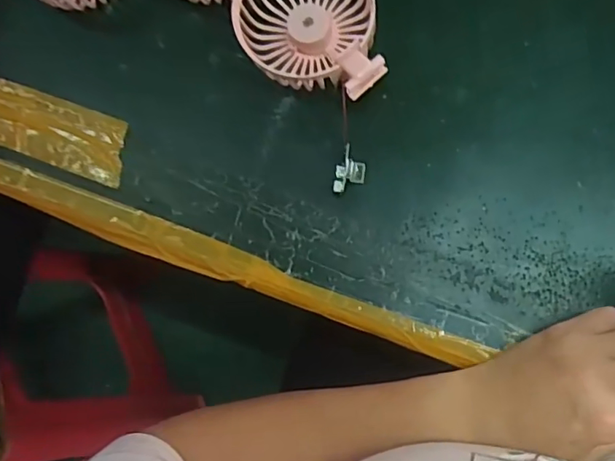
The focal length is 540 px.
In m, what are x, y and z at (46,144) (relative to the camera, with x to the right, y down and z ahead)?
(-0.171, -0.056, 0.409)

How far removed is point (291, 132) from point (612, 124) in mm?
215

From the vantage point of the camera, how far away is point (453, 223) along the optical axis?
0.35 m

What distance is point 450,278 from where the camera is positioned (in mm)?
341

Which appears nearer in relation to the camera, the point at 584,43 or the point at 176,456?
the point at 176,456

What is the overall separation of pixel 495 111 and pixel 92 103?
276 millimetres

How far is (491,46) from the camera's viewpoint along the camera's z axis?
1.185 feet

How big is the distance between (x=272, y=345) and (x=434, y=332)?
2.284ft

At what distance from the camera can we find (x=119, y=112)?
0.41m

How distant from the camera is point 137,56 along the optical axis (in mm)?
414

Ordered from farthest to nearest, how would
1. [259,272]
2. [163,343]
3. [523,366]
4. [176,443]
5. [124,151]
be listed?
[163,343] > [124,151] > [259,272] > [176,443] > [523,366]

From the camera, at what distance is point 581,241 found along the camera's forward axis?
1.070 ft

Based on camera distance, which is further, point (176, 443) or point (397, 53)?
point (397, 53)

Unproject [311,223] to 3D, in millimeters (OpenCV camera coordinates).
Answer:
(5, -4, 366)

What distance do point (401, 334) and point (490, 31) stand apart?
0.21 metres

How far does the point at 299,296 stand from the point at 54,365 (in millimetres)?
691

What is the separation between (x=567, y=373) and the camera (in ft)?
0.85

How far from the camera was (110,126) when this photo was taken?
0.40 m

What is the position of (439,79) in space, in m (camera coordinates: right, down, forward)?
(0.091, -0.102, 0.364)

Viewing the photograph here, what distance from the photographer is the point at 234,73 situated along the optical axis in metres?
0.40

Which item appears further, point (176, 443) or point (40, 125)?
point (40, 125)

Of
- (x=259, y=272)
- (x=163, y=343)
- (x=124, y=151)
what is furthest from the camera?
(x=163, y=343)

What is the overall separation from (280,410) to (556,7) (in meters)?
0.32
